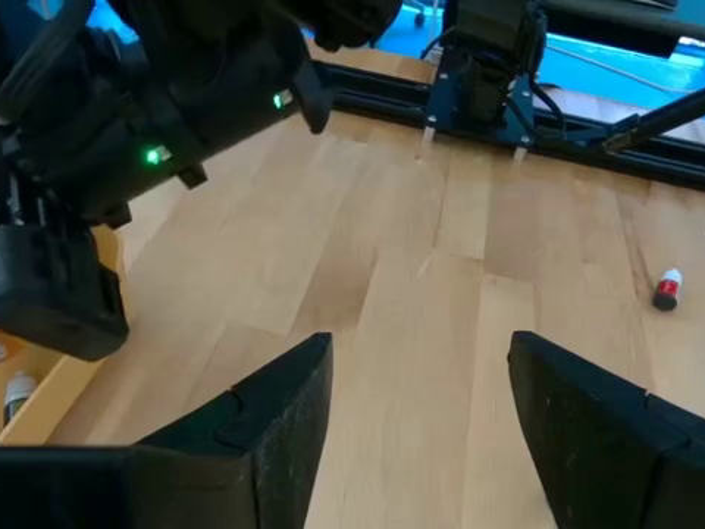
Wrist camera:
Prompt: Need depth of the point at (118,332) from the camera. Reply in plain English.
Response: From where the picture was taken, the point at (118,332) is about 0.196 m away.

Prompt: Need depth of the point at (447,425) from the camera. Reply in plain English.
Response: From where the picture was taken, the point at (447,425) is about 0.321 m away.

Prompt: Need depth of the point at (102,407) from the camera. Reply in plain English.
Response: From where the picture was taken, the point at (102,407) is about 0.315 m away.

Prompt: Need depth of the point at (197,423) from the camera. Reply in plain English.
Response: From where the picture was taken, the point at (197,423) is about 0.063 m away.

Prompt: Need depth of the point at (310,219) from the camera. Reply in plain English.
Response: From where the picture was taken, the point at (310,219) is about 0.444 m away.

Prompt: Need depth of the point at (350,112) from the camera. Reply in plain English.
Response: From where the picture was taken, the point at (350,112) is about 0.568 m away.

